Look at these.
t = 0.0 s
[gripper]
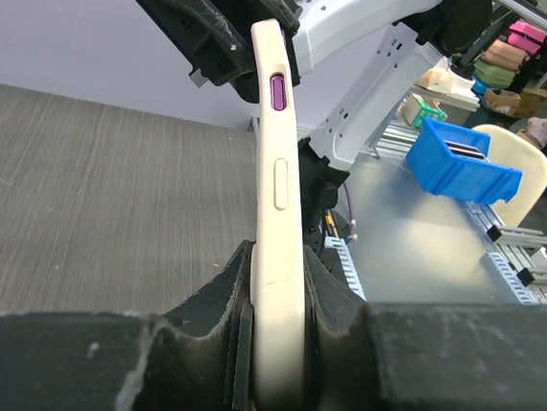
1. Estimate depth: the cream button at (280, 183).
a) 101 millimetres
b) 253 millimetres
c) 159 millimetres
a
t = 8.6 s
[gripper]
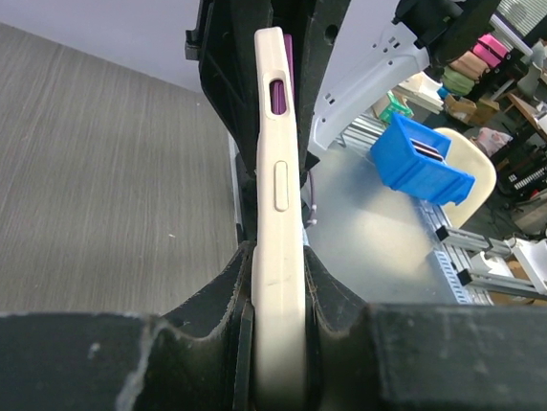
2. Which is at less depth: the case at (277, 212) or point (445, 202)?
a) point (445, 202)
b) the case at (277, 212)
b
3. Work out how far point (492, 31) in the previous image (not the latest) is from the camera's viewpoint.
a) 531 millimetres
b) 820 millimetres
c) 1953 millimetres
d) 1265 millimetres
d
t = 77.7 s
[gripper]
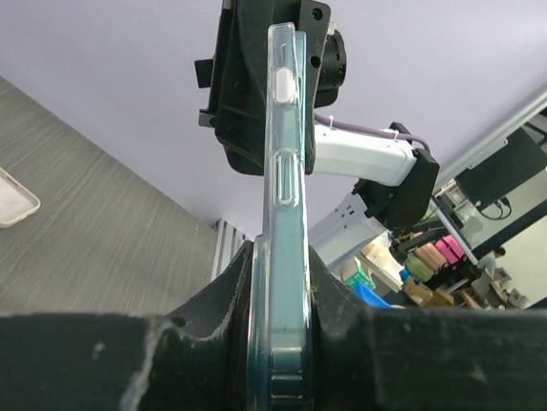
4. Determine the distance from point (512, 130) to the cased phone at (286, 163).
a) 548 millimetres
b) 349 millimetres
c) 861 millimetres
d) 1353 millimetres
c
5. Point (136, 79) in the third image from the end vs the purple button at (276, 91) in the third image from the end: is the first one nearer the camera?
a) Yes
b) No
b
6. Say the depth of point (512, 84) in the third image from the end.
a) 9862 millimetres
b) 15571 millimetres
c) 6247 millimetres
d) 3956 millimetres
d
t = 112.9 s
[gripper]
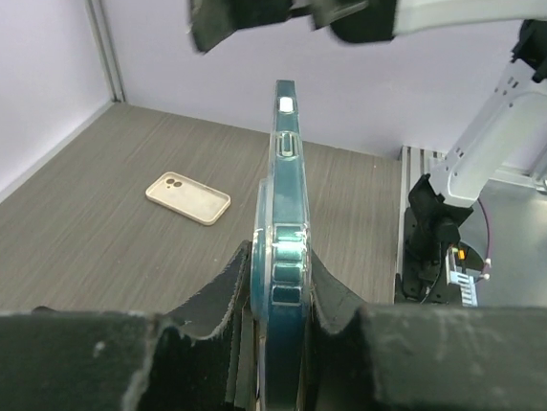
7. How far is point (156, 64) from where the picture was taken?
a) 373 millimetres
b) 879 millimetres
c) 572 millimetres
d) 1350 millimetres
b
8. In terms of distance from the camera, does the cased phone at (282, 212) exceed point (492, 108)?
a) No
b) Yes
a
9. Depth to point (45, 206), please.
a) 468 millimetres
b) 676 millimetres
b
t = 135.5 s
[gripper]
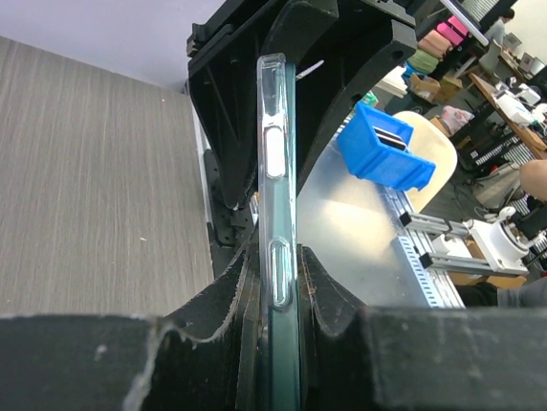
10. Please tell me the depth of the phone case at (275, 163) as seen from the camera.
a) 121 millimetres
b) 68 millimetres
a
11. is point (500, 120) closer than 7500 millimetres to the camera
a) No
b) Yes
b
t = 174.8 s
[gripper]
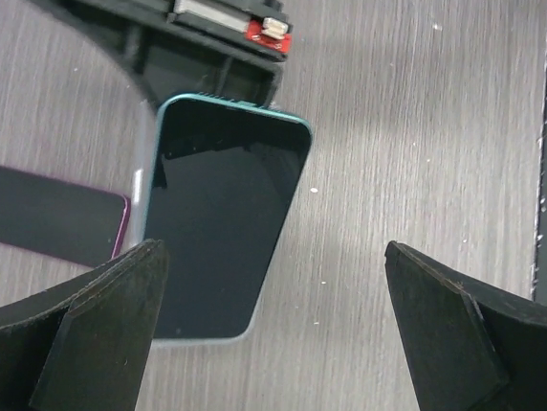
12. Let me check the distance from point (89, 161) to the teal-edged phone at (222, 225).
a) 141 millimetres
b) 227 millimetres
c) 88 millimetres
b
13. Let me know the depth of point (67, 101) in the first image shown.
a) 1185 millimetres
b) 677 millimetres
b
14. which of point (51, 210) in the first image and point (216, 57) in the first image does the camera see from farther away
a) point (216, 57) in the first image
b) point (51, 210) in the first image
b
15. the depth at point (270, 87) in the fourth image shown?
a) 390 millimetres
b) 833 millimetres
b
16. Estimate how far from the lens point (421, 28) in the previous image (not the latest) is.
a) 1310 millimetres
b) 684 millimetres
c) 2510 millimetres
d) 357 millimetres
a
